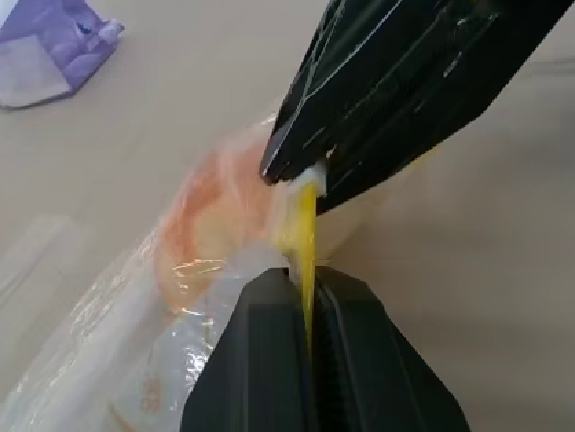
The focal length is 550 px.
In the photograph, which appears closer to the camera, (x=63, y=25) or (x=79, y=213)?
(x=79, y=213)

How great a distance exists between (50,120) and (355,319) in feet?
1.37

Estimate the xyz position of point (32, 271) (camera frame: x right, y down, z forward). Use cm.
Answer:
(-13.6, 3.0, 27.6)

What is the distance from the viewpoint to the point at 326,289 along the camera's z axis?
8.3cm

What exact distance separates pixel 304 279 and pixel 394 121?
4.9cm

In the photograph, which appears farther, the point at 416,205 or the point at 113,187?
the point at 113,187

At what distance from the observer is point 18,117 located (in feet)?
1.49

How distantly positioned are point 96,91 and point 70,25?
62 mm

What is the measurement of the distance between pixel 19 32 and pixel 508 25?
0.41 metres

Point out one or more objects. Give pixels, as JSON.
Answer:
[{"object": "snack", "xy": [205, 205]}, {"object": "bag", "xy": [66, 431]}]

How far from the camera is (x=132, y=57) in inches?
18.59

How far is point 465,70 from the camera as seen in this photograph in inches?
4.73

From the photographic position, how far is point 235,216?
14.3 centimetres

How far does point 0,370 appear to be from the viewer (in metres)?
0.23

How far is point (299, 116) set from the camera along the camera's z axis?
11.4cm

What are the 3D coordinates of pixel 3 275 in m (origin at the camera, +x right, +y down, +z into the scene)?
(-0.155, 0.033, 0.281)

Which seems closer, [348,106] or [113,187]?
[348,106]

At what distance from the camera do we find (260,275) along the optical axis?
90 mm
